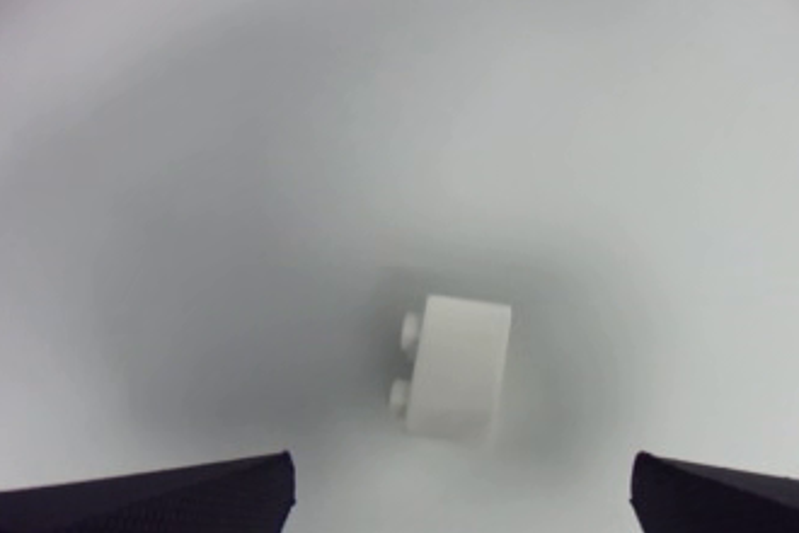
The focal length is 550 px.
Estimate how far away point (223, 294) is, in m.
0.154
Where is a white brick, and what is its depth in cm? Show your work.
Position in the image: (456, 369)
Edges: (439, 437), (459, 298)
Size in the image = √((459 − 439)² + (437 − 298)²) = 140 px
True size ≈ 3.1 cm
Depth = focal length × true size / size in the image = 550 × 3.1 / 140 = 12.2 cm
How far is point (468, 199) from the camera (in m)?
0.161
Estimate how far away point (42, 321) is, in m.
0.151
